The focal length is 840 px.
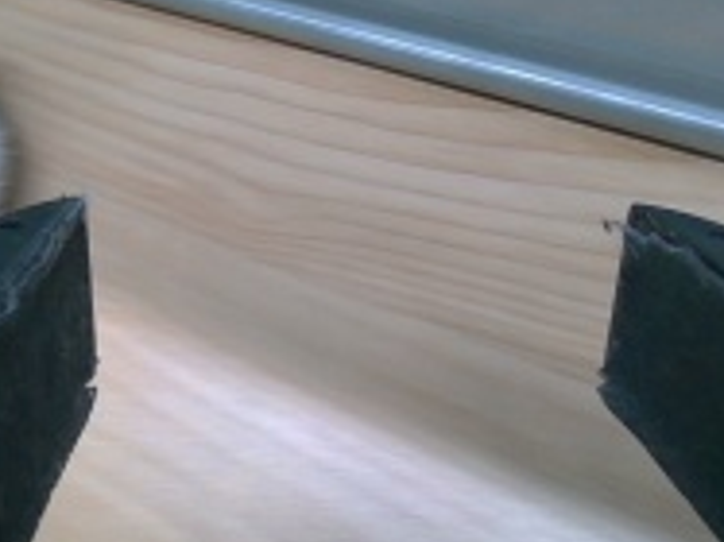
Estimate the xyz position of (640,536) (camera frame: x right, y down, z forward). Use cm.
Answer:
(4.4, 4.2, 14.1)

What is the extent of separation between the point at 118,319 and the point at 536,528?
0.293 ft

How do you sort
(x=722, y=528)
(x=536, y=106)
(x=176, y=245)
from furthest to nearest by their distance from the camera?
(x=536, y=106), (x=176, y=245), (x=722, y=528)

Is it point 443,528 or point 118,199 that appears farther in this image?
point 118,199

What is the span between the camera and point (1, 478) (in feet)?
0.23

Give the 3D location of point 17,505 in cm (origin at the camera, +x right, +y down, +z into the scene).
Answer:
(-3.1, 2.1, 7.5)

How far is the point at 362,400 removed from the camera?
158mm

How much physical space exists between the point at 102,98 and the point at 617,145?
130mm

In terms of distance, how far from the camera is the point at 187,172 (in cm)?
19.7

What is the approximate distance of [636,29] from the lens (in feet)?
0.74

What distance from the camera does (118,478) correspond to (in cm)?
14.8

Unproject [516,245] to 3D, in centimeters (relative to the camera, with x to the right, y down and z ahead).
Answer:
(3.2, -0.5, 18.1)

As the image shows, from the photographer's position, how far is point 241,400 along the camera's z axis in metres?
0.16

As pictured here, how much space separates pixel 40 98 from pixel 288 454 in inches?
5.01

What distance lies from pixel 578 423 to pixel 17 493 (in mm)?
105

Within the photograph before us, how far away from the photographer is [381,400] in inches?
6.20

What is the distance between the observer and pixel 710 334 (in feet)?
0.28

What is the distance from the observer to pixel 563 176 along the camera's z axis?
19.3cm

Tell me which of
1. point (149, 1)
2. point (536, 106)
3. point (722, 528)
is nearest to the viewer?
point (722, 528)

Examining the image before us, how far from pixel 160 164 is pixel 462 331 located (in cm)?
8.4

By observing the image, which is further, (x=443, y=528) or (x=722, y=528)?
(x=443, y=528)

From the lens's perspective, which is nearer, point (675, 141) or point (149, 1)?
point (675, 141)

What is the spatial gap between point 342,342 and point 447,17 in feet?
0.37
